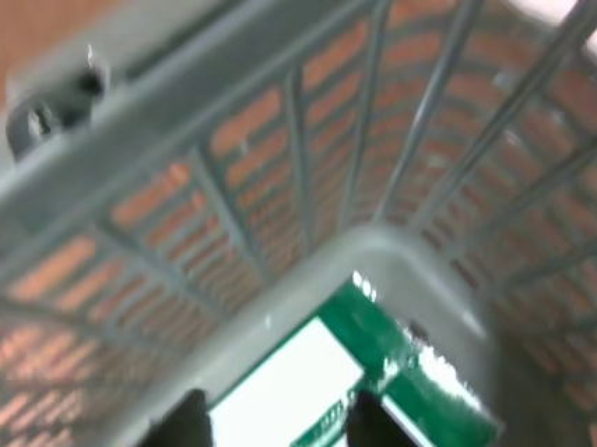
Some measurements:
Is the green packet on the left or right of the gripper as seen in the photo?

right

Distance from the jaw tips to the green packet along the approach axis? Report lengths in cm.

~18.5 cm

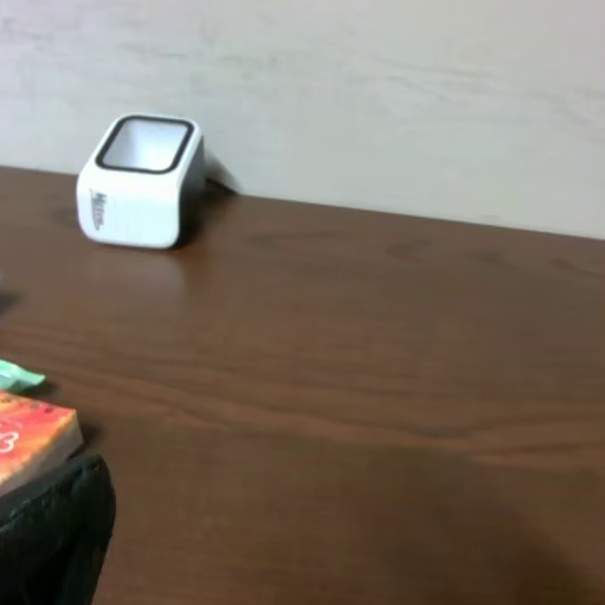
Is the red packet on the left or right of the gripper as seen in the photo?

left

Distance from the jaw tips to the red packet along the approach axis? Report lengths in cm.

~13.6 cm

